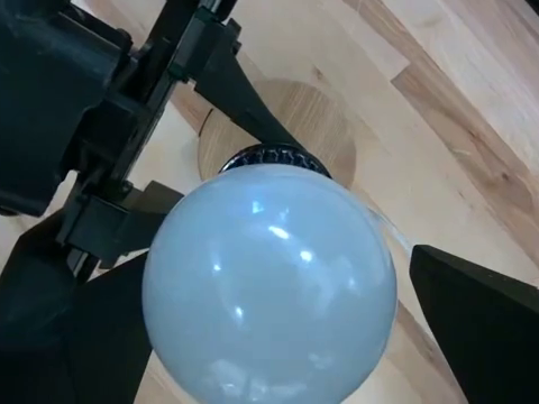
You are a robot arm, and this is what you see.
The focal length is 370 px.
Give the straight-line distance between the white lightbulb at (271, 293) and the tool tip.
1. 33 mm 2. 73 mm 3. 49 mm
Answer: 1
